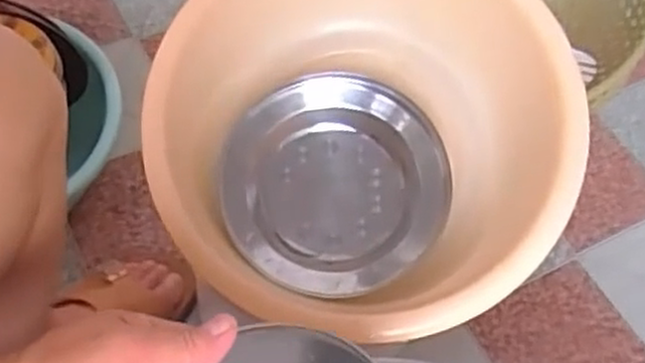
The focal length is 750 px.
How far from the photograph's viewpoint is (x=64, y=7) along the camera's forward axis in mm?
1092

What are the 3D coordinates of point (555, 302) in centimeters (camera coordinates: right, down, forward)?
(27.9, 14.5, 93.2)

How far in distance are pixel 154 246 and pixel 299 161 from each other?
12.08 inches

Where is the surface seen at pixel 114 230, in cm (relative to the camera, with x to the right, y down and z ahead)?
(-25.5, 6.0, 90.5)

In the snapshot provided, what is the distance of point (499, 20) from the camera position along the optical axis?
0.652 metres

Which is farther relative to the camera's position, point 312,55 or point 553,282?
point 553,282

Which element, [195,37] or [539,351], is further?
[539,351]

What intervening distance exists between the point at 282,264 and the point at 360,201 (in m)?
0.088

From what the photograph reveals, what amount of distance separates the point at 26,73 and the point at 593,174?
82.7 centimetres

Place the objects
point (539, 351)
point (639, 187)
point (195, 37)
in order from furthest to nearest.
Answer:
point (639, 187) > point (539, 351) > point (195, 37)

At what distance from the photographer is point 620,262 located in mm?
973

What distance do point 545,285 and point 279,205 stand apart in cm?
42.7

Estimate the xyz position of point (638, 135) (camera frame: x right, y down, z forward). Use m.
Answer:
(0.444, -0.066, 1.084)

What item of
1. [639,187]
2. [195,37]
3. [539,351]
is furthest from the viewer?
[639,187]

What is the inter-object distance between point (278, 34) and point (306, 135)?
9.6cm

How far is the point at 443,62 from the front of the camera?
0.686 meters

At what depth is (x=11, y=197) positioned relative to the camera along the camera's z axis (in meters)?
0.420

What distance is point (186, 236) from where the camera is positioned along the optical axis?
1.889 ft

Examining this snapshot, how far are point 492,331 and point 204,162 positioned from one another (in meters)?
0.418

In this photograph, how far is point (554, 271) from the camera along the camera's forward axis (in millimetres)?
957

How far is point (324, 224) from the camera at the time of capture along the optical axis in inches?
25.88

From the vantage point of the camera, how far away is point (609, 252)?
97.7 centimetres
